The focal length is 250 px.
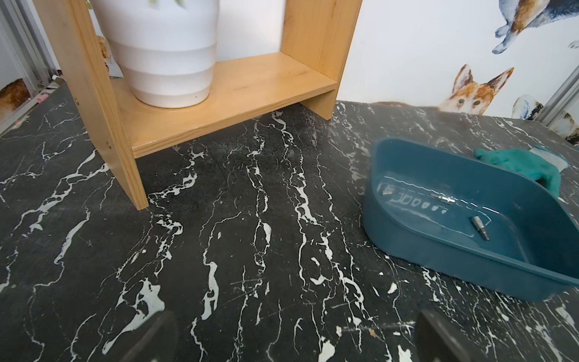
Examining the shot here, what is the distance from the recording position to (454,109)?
0.652 metres

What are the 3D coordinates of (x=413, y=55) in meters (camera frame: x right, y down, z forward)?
(0.278, -0.263, 0.556)

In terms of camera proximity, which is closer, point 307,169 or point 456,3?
point 307,169

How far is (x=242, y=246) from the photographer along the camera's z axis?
27.9cm

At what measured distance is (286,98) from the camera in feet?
1.255

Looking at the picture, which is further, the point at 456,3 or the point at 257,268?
the point at 456,3

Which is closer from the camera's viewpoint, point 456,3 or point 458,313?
point 458,313

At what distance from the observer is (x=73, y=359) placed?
0.637 feet

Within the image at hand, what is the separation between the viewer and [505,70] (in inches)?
23.57

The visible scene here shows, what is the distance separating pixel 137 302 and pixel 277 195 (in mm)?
181

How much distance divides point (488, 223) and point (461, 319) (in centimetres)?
16.7

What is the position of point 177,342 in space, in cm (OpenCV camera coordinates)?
(-9.1, 12.3, 21.0)

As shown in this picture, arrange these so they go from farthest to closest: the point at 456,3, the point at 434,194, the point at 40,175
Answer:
the point at 456,3
the point at 434,194
the point at 40,175

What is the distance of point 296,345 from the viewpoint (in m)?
0.219

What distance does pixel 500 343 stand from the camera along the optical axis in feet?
0.796

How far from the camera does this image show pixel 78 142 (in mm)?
356

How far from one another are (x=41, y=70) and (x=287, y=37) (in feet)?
1.507

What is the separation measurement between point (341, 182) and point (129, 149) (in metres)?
0.264

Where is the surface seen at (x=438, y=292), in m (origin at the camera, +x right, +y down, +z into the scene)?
(0.163, 0.113, 0.272)

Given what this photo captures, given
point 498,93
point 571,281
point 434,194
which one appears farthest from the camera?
point 498,93

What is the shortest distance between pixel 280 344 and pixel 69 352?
160 millimetres

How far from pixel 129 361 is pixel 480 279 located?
0.321 meters

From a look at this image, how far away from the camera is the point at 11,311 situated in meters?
0.210
